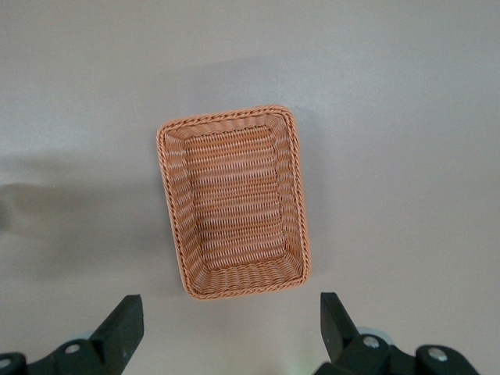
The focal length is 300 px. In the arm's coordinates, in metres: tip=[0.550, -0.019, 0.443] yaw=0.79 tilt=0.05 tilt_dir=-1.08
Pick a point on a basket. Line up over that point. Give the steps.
Basket: at (232, 201)
Where the gripper would land: (247, 182)
Gap right in the image ≈ -0.030 m
Gap up in the image ≈ -0.038 m
Image right, in the arm's axes = (cos(yaw), sin(yaw)) = (cos(0.79), sin(0.79)) = (0.704, 0.710)
Image up, in the arm's axes = (-sin(yaw), cos(yaw)) = (-0.710, 0.704)
Move = gap right · image right + gap up · image up = -0.030 · (0.704, 0.710) + (-0.038) · (-0.710, 0.704) = (0.006, -0.048) m
Goal = tip + move = (0.550, -0.019) + (0.006, -0.048) = (0.556, -0.067) m
Distance to move = √(0.006² + (-0.048)²) = 0.048 m
Already lined up (within 0.02 m)? 0.048 ≥ 0.02, so no
